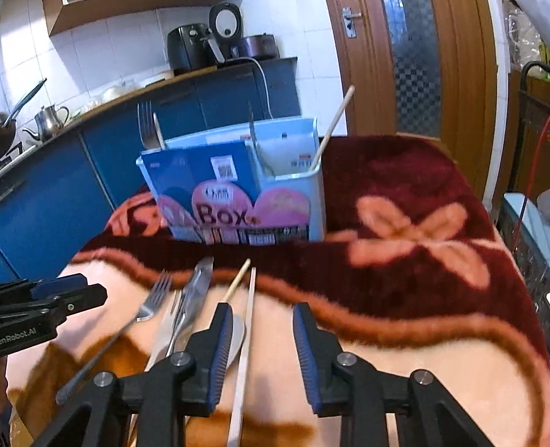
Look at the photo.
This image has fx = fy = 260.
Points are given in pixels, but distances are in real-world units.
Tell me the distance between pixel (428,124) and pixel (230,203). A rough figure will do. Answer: ~1.36 meters
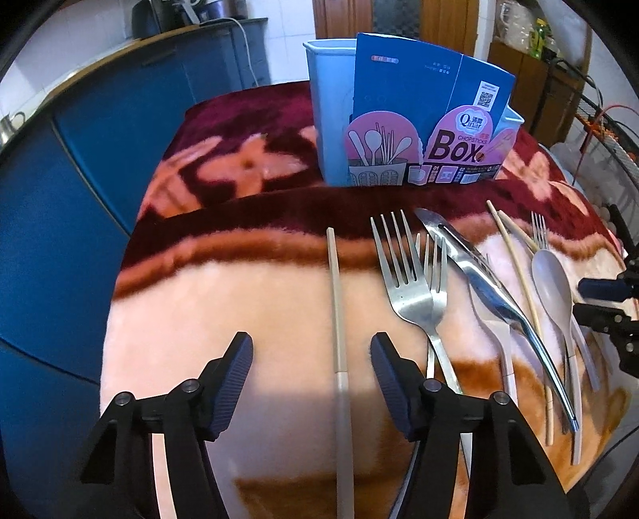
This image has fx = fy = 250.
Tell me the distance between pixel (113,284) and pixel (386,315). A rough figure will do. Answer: ~0.63 meters
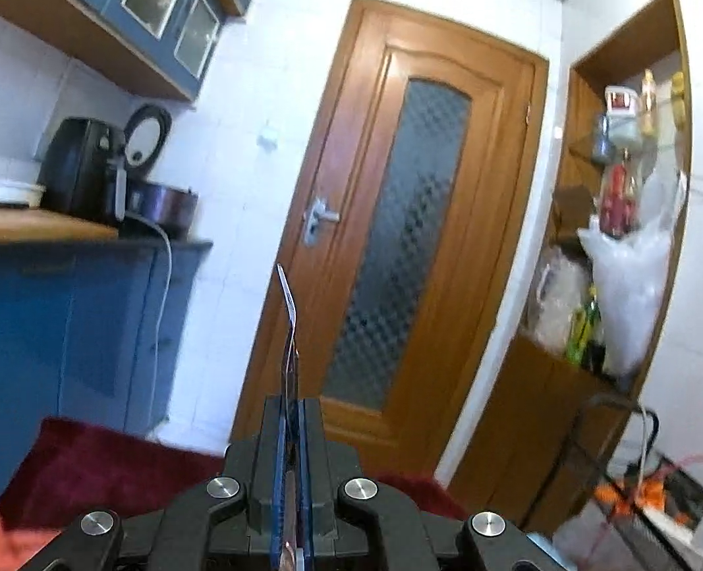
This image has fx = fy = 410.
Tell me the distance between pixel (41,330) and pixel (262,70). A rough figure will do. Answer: ~1.26 meters
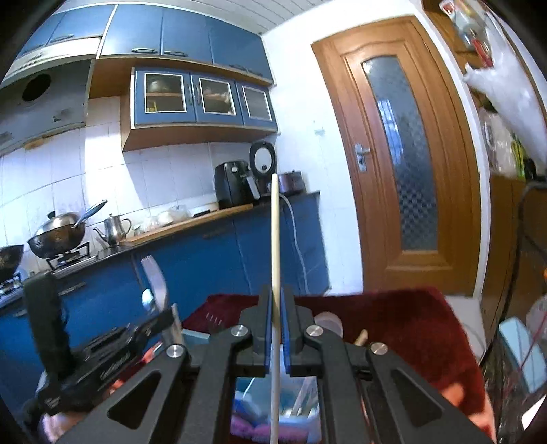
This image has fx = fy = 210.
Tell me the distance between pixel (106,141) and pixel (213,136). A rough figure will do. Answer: ~0.73 meters
